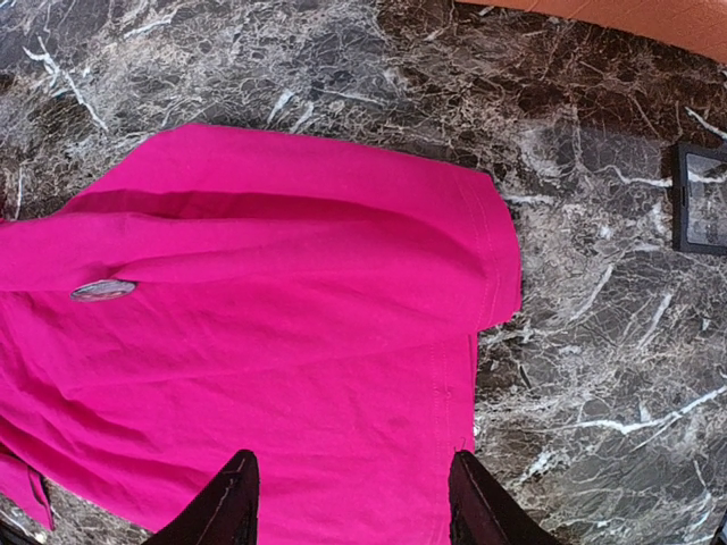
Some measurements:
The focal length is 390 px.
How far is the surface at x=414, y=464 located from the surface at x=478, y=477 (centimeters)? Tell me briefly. ~15.7 centimeters
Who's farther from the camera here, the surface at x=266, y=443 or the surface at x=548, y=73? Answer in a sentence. The surface at x=266, y=443 is further.
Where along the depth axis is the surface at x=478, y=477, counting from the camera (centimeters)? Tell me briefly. 7.6 centimeters from the camera.
